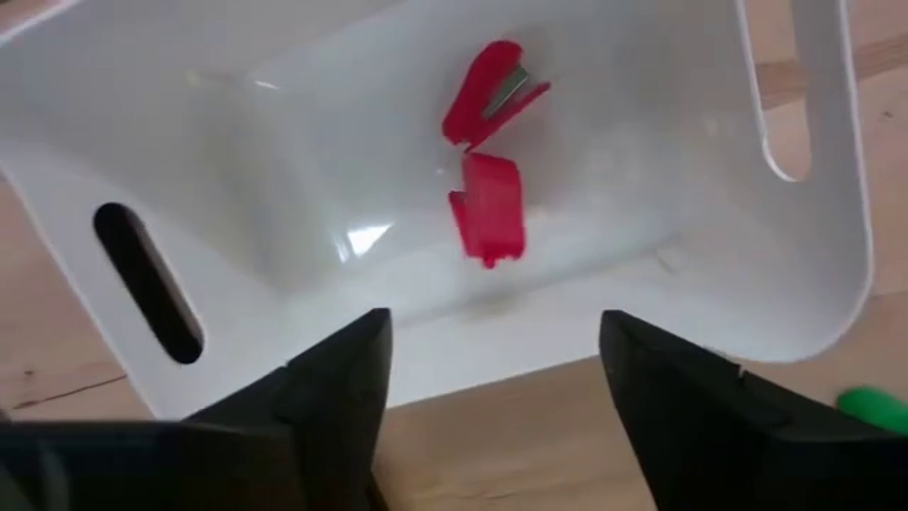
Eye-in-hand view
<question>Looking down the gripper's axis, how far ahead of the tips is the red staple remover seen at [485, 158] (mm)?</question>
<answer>86 mm</answer>
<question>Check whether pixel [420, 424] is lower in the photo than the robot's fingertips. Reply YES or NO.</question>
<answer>YES</answer>
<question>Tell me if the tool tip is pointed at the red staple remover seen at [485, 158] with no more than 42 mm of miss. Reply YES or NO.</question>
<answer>YES</answer>
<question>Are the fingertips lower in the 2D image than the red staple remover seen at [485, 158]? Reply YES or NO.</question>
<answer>YES</answer>
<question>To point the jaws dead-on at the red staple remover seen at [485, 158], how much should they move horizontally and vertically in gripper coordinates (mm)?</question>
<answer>1 mm to the right / 31 mm up</answer>
